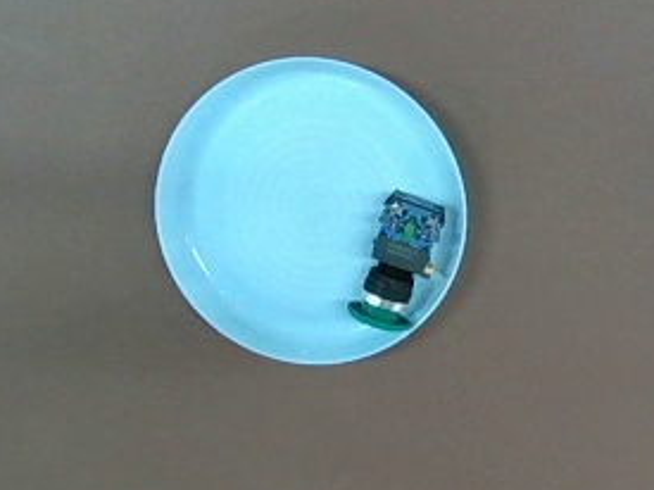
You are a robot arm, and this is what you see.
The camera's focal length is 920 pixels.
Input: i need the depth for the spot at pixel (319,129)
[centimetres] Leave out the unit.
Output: 56
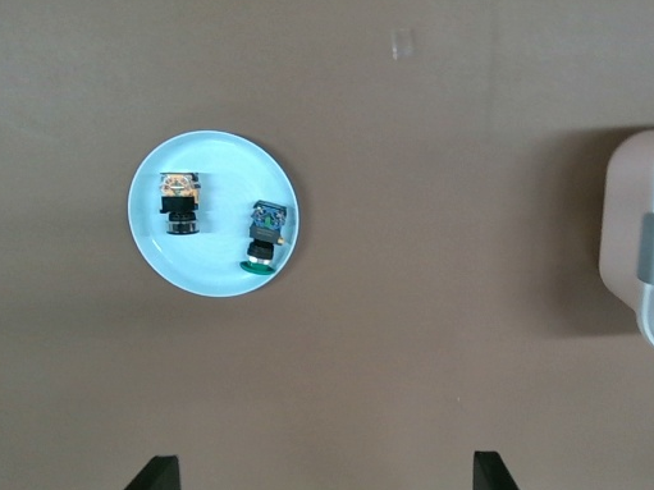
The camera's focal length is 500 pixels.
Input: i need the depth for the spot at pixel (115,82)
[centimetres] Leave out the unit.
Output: 54
